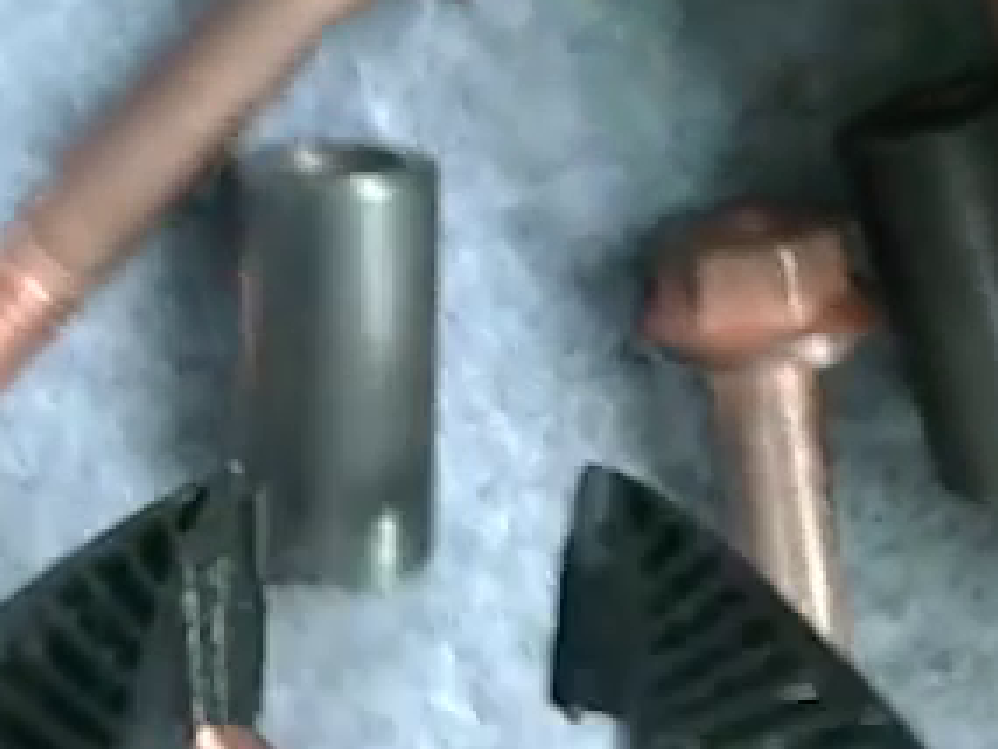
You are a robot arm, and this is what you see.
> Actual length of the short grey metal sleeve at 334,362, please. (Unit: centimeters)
About 3.6 centimeters.
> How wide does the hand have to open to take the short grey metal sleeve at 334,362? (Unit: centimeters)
That'd be about 1.6 centimeters.
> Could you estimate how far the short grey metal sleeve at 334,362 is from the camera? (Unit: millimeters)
125 millimeters or so.
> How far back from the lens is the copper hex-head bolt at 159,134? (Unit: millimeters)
The camera is 126 millimeters from the copper hex-head bolt at 159,134.
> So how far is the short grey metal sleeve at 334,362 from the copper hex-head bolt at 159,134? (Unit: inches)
~0.9 inches
